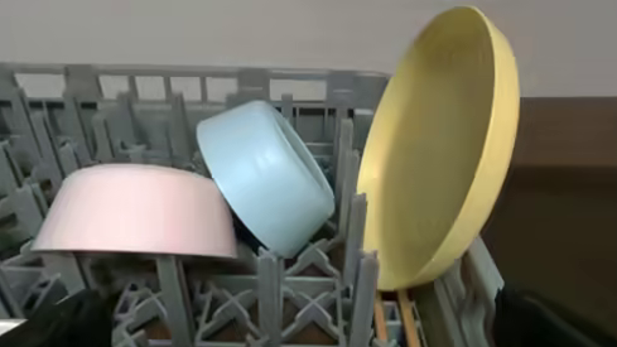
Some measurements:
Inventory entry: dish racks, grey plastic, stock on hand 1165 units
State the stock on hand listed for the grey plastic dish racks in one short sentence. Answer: The stock on hand is 1165 units.
camera to the light blue bowl at x=268, y=176 distance pls
Use mm. Answer: Maybe 246 mm.
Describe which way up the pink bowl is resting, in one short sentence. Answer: The pink bowl is upside down.
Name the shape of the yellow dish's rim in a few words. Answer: Round, seen at an angle
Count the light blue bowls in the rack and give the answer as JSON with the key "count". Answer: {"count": 1}
Length of the straight line joining the light blue bowl at x=268, y=176 and the overturned pale pink bowl at x=136, y=210? Use mm. Answer: It's about 76 mm.
